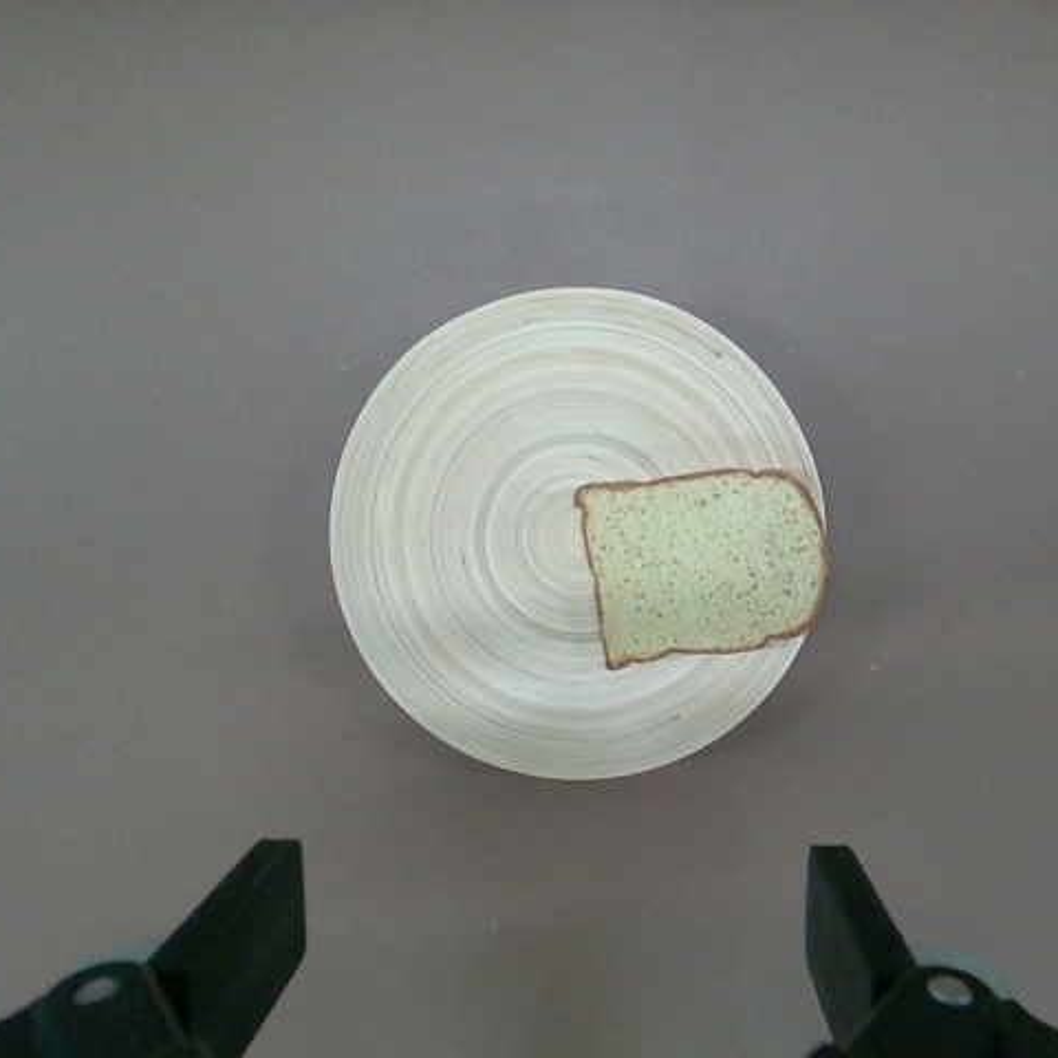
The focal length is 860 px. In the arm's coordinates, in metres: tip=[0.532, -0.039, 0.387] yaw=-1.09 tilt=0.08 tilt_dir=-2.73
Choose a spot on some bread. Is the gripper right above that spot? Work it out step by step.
Bread: pixel (706, 560)
Going straight down, the gripper lands at: (599, 539)
Gap right in the image ≈ 0.064 m
Gap up in the image ≈ -0.012 m
Image right, in the arm's axes = (cos(yaw), sin(yaw)) = (cos(-1.09), sin(-1.09)) = (0.462, -0.887)
Image up, in the arm's axes = (-sin(yaw), cos(yaw)) = (0.887, 0.462)
Move = gap right * image right + gap up * image up = 0.064 * (0.462, -0.887) + (-0.012) * (0.887, 0.462) = (0.019, -0.062) m
Goal = tip + move = (0.532, -0.039) + (0.019, -0.062) = (0.551, -0.101) m
Length of the move = sqrt(0.019^2 + (-0.062)^2) = 0.065 m
Lined up (within 0.02 m)? 0.065 >= 0.02, so no
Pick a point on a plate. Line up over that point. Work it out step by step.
Plate: pixel (549, 391)
Going straight down, the gripper lands at: (599, 539)
Gap right in the image ≈ -0.028 m
Gap up in the image ≈ 0.090 m
Image right, in the arm's axes = (cos(yaw), sin(yaw)) = (cos(-1.09), sin(-1.09)) = (0.462, -0.887)
Image up, in the arm's axes = (-sin(yaw), cos(yaw)) = (0.887, 0.462)
Move = gap right * image right + gap up * image up = -0.028 * (0.462, -0.887) + 0.090 * (0.887, 0.462) = (0.067, 0.066) m
Goal = tip + move = (0.532, -0.039) + (0.067, 0.066) = (0.599, 0.027) m
Length of the move = sqrt(0.067^2 + 0.066^2) = 0.094 m
Lined up already (within 0.02 m)? 0.094 >= 0.02, so no
